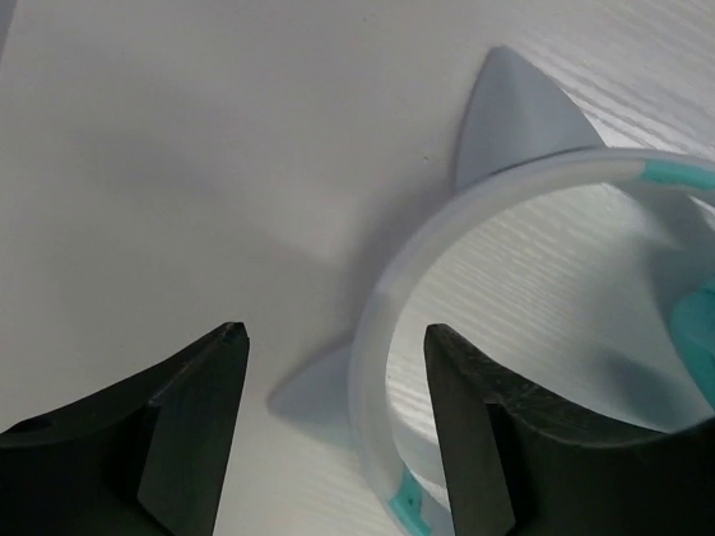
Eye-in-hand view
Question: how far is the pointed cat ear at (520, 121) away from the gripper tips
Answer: about 4 in

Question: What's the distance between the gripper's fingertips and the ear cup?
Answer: about 5 in

